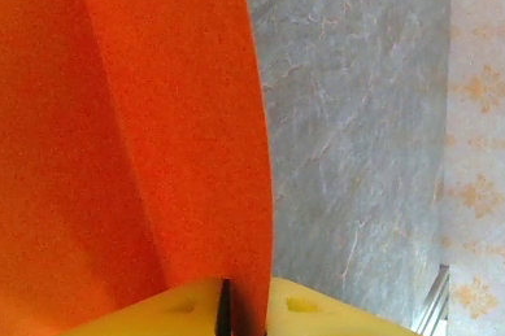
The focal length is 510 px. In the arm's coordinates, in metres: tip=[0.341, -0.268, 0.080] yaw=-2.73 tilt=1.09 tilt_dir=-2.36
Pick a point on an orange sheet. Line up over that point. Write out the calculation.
Orange sheet: at (48, 132)
Spot straight below the gripper: (46, 253)
Offset right in the picture ≈ 0.003 m
Offset up in the picture ≈ 0.028 m
Picture right, in the arm's axes = (cos(yaw), sin(yaw)) = (cos(-2.73), sin(-2.73)) = (-0.916, -0.400)
Picture up, in the arm's axes = (-sin(yaw), cos(yaw)) = (0.400, -0.916)
Move = offset right × picture right + offset up × picture up = 0.003 × (-0.916, -0.400) + 0.028 × (0.400, -0.916) = (0.008, -0.027) m
New position = tip + move = (0.341, -0.268) + (0.008, -0.027) = (0.349, -0.295) m
Distance to move = √(0.008² + (-0.027)²) = 0.028 m
Lined up before the move (within 0.02 m)? 0.028 ≥ 0.02, so no
